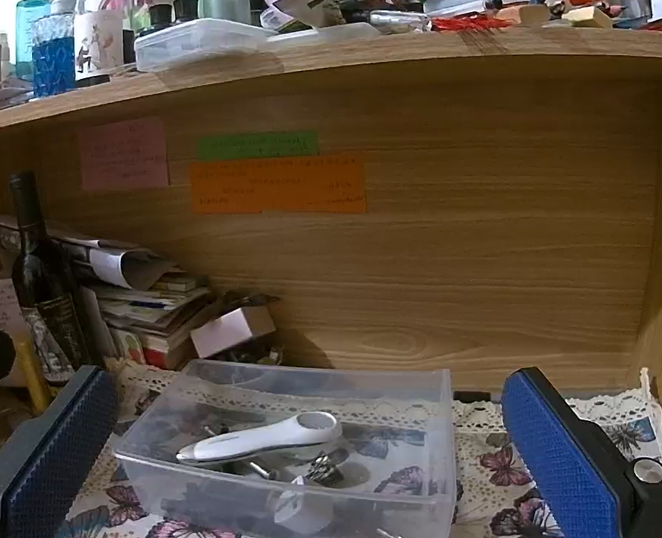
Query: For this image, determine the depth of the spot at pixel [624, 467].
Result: About 6.9 centimeters
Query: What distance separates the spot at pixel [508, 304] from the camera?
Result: About 47.2 centimeters
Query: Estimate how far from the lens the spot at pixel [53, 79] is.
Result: About 31.7 centimeters
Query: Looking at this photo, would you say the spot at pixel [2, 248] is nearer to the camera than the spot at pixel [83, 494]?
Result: Nope
